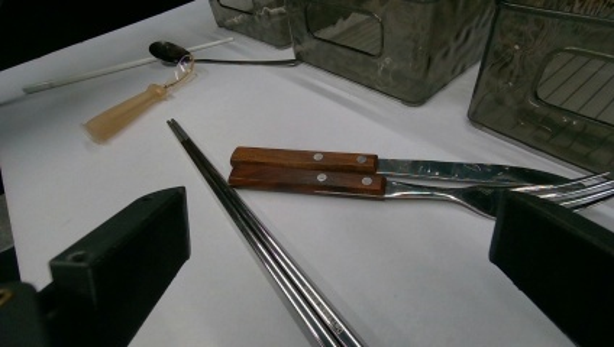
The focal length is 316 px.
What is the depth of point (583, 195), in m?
0.157
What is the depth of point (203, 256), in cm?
17.4
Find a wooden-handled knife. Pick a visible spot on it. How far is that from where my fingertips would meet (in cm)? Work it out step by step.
Where the fingertips would meet: pixel (331, 191), depth ≈ 11.2 cm
Wooden-handled knife: pixel (304, 158), depth ≈ 20.0 cm
Forward = object depth - fingertip depth = 20.0 - 11.2 = 8.8 cm
Right of the fingertips ≈ -1.0 cm
Down from the fingertips ≈ -1.6 cm
Distance = sqrt(forward^2 + right^2 + down^2) = sqrt(8.8^2 + (-1.0)^2 + (-1.6)^2) = 9.0 cm
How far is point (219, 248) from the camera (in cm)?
17.6
